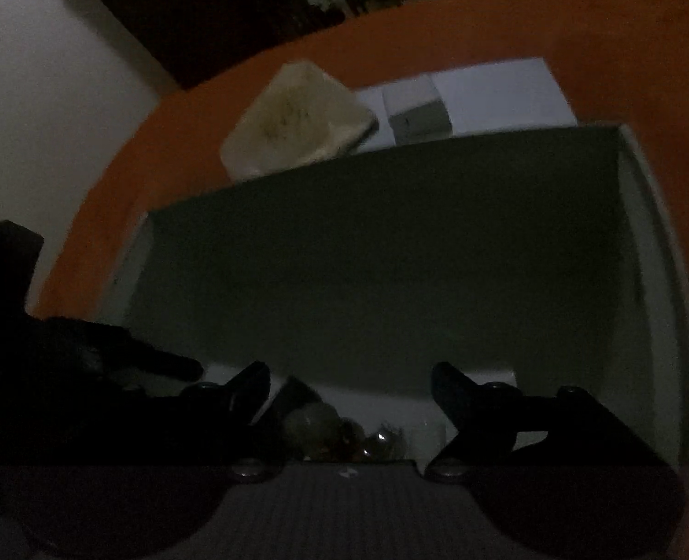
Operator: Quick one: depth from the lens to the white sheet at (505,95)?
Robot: Somewhere near 11.8 in.
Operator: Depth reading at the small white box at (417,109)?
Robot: 11.8 in from the camera.
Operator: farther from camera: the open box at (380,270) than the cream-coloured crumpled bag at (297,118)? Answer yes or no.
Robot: no
